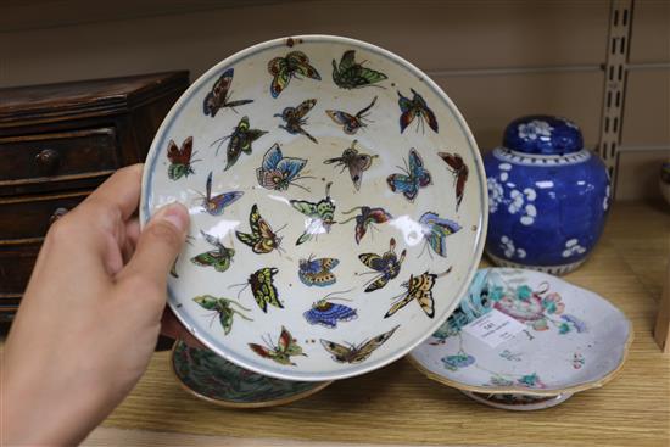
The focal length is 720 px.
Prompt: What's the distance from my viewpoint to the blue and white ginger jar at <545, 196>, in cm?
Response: Its depth is about 57.7 centimetres.

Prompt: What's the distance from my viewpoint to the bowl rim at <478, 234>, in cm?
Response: Its depth is about 44.6 centimetres.

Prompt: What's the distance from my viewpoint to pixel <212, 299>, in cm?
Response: Its depth is about 46.0 centimetres.

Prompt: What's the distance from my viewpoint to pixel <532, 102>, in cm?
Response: Its depth is about 74.0 centimetres.

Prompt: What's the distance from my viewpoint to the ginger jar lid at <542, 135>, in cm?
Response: Its depth is about 58.8 centimetres.

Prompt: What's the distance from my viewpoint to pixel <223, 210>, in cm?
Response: Its depth is about 48.8 centimetres.

